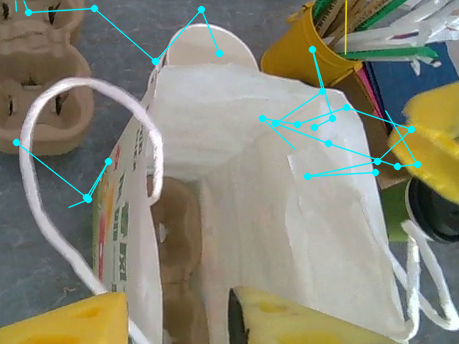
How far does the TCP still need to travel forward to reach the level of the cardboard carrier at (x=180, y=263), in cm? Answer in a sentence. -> The forward distance from the fingertips along the approach axis to the cardboard carrier at (x=180, y=263) is 22.7 centimeters.
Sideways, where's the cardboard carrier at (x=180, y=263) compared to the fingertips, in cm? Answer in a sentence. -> The lateral shift required before the jaws line up with the cardboard carrier at (x=180, y=263) is 0.2 centimeters to the right.
